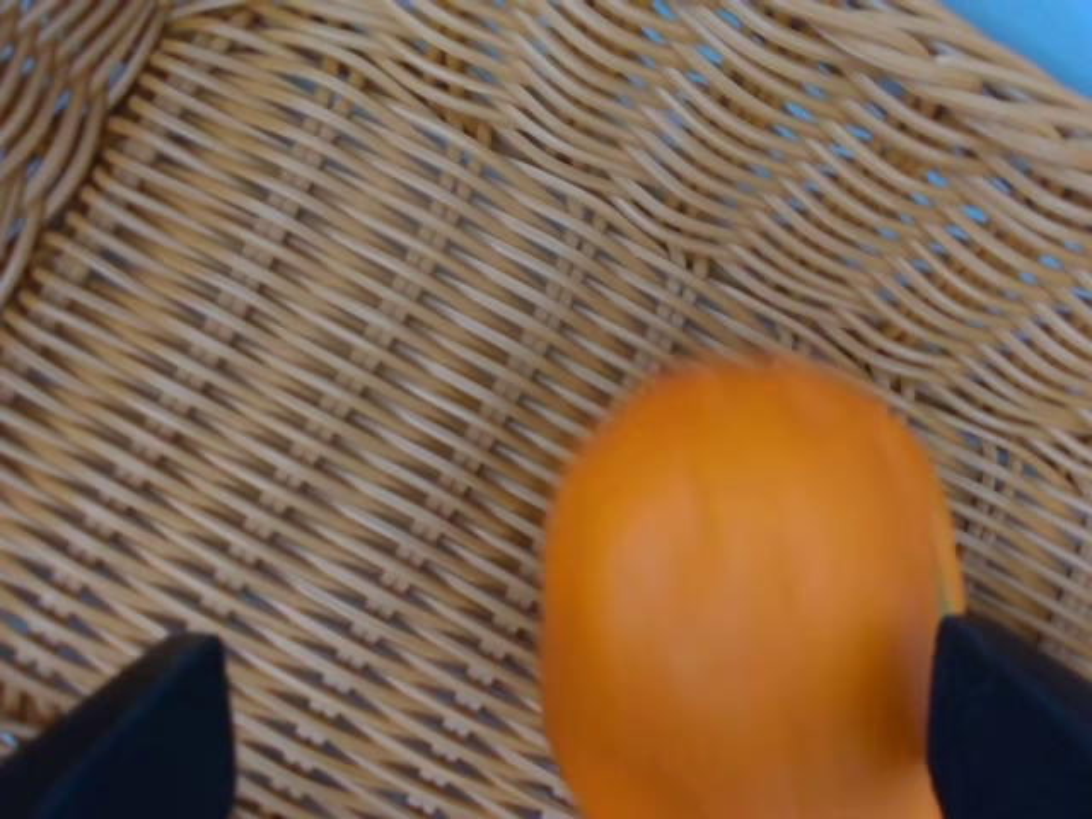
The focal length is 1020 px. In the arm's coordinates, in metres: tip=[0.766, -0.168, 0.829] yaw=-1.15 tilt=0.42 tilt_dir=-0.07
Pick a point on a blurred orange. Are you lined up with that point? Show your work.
Blurred orange: at (751, 582)
Where the gripper would land: (521, 610)
Offset right in the picture ≈ 0.025 m
Offset up in the picture ≈ 0.009 m
Picture right, in the arm's axes = (cos(yaw), sin(yaw)) = (cos(-1.15), sin(-1.15)) = (0.408, -0.913)
Picture up, in the arm's axes = (-sin(yaw), cos(yaw)) = (0.913, 0.408)
Move = offset right * picture right + offset up * picture up = 0.025 * (0.408, -0.913) + 0.009 * (0.913, 0.408) = (0.018, -0.019) m
New position = tip + move = (0.766, -0.168) + (0.018, -0.019) = (0.784, -0.187) m
Distance to move = sqrt(0.018^2 + (-0.019)^2) = 0.026 m
Lined up (within 0.02 m)? 0.026 >= 0.02, so no
